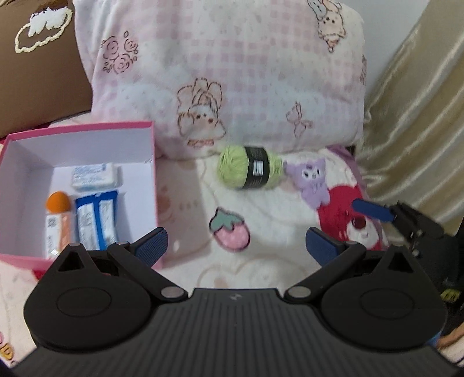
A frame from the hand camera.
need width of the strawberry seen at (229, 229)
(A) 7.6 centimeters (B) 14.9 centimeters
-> (A)
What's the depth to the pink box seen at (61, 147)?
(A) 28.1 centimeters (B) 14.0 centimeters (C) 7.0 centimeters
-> (A)
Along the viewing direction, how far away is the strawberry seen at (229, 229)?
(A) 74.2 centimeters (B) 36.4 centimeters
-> (B)
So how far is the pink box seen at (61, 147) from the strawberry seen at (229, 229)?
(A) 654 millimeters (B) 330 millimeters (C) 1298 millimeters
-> (B)
